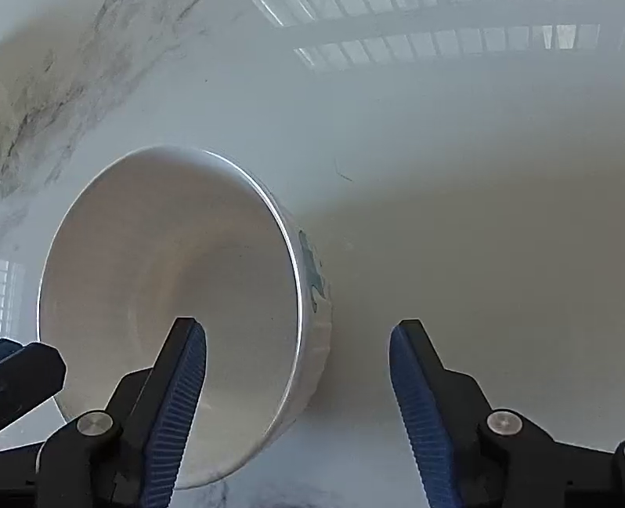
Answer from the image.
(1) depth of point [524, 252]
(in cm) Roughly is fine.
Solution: Roughly 16 centimeters.
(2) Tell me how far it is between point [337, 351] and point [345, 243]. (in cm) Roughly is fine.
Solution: Roughly 4 centimeters.
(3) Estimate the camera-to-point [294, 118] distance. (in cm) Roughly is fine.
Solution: Roughly 21 centimeters.
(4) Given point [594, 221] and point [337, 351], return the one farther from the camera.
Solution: Point [337, 351].
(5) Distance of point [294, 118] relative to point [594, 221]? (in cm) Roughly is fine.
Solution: Roughly 13 centimeters.
